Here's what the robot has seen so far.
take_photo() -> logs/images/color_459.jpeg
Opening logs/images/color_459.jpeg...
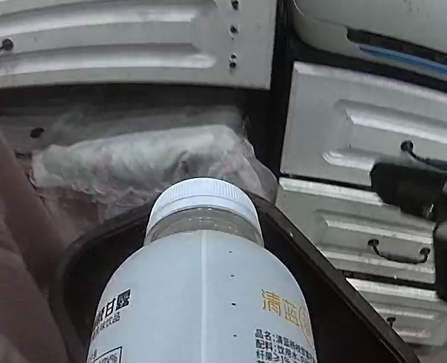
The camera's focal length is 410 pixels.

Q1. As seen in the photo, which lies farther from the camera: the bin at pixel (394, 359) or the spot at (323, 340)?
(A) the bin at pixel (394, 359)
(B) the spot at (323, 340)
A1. (B)

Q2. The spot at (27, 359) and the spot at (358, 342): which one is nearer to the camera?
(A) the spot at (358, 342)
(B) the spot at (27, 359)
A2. (B)

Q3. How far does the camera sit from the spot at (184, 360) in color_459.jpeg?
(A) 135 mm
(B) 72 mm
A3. (B)

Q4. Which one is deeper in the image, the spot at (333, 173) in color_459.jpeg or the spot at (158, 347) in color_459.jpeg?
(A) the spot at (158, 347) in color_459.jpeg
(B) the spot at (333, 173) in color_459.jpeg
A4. (B)

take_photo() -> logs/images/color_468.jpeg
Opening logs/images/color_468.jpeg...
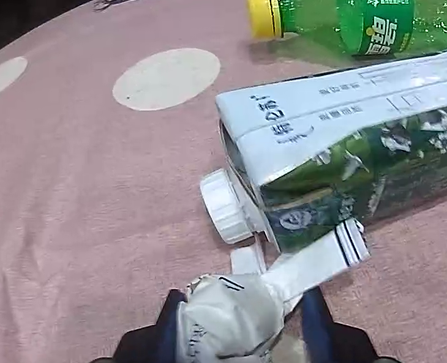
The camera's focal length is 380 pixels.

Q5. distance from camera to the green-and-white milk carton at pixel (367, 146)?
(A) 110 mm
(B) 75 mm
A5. (A)

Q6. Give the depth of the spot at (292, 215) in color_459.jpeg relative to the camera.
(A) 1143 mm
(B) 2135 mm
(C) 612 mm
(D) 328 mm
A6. (C)

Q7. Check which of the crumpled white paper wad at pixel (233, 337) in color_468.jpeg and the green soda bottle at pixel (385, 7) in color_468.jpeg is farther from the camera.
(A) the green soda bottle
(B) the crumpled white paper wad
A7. (A)

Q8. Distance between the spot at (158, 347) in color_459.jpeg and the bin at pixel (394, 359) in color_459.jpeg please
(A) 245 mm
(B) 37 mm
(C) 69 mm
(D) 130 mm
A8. (A)

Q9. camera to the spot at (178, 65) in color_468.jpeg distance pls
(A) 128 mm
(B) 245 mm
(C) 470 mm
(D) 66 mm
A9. (B)

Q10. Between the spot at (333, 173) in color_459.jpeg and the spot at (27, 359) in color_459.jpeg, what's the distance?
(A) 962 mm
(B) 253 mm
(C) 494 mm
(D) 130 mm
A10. (C)

